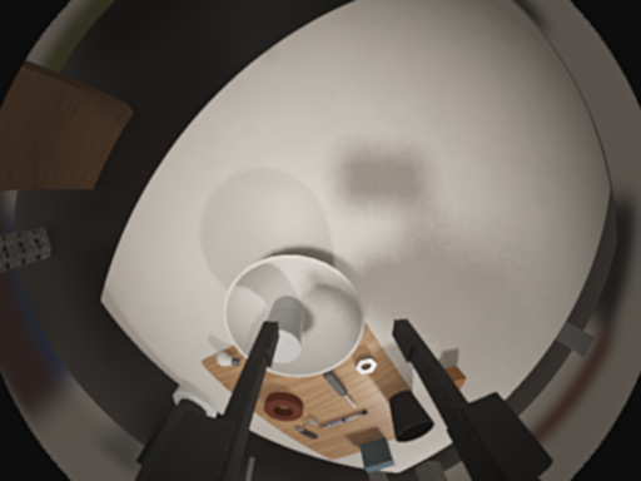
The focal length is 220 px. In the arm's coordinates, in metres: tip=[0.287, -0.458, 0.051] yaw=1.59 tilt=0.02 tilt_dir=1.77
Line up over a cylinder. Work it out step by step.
Cylinder: pixel (288, 327)
Spot straight below the gripper: (326, 271)
Error right in the picture ≈ -0.036 m
Error up in the picture ≈ -0.040 m
Picture right, in the arm's axes = (cos(yaw), sin(yaw)) = (cos(1.59), sin(1.59)) = (-0.019, 1.000)
Picture up, in the arm's axes = (-sin(yaw), cos(yaw)) = (-1.000, -0.019)
Move = error right × picture right + error up × picture up = -0.036 × (-0.019, 1.000) + (-0.040) × (-1.000, -0.019) = (0.041, -0.035) m
Goal = tip + move = (0.287, -0.458) + (0.041, -0.035) = (0.328, -0.493) m
Length of the move = √(0.041² + (-0.035)²) = 0.054 m
Lined up to begin with (within 0.02 m)? 0.054 ≥ 0.02, so no
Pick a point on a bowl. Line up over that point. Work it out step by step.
Bowl: pixel (318, 299)
Spot straight below the gripper: (326, 271)
Error right in the picture ≈ -0.007 m
Error up in the picture ≈ -0.045 m
Picture right, in the arm's axes = (cos(yaw), sin(yaw)) = (cos(1.59), sin(1.59)) = (-0.019, 1.000)
Picture up, in the arm's axes = (-sin(yaw), cos(yaw)) = (-1.000, -0.019)
Move = error right × picture right + error up × picture up = -0.007 × (-0.019, 1.000) + (-0.045) × (-1.000, -0.019) = (0.045, -0.006) m
Goal = tip + move = (0.287, -0.458) + (0.045, -0.006) = (0.332, -0.464) m
Length of the move = √(0.045² + (-0.006)²) = 0.045 m
Lined up to begin with (within 0.02 m)? 0.045 ≥ 0.02, so no
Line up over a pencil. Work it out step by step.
Pencil: pixel (343, 420)
Spot straight below the gripper: (326, 271)
Error right in the picture ≈ 0.040 m
Error up in the picture ≈ -0.298 m
Picture right, in the arm's axes = (cos(yaw), sin(yaw)) = (cos(1.59), sin(1.59)) = (-0.019, 1.000)
Picture up, in the arm's axes = (-sin(yaw), cos(yaw)) = (-1.000, -0.019)
Move = error right × picture right + error up × picture up = 0.040 × (-0.019, 1.000) + (-0.298) × (-1.000, -0.019) = (0.297, 0.046) m
Goal = tip + move = (0.287, -0.458) + (0.297, 0.046) = (0.584, -0.412) m
Length of the move = √(0.297² + 0.046²) = 0.301 m
Lined up to begin with (within 0.02 m)? 0.301 ≥ 0.02, so no
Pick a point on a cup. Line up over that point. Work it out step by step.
Cup: pixel (408, 416)
Spot straight below the gripper: (326, 271)
Error right in the picture ≈ 0.129 m
Error up in the picture ≈ -0.230 m
Picture right, in the arm's axes = (cos(yaw), sin(yaw)) = (cos(1.59), sin(1.59)) = (-0.019, 1.000)
Picture up, in the arm's axes = (-sin(yaw), cos(yaw)) = (-1.000, -0.019)
Move = error right × picture right + error up × picture up = 0.129 × (-0.019, 1.000) + (-0.230) × (-1.000, -0.019) = (0.228, 0.133) m
Goal = tip + move = (0.287, -0.458) + (0.228, 0.133) = (0.515, -0.325) m
Length of the move = √(0.228² + 0.133²) = 0.264 m
Lined up to begin with (within 0.02 m)? 0.264 ≥ 0.02, so no
